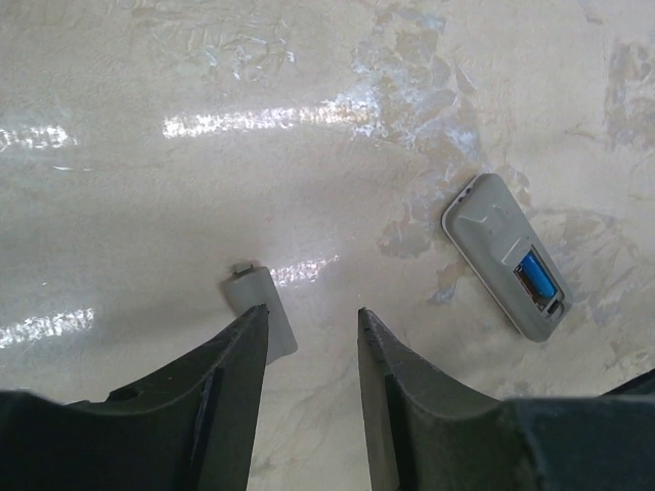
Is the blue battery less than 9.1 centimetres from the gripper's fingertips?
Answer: no
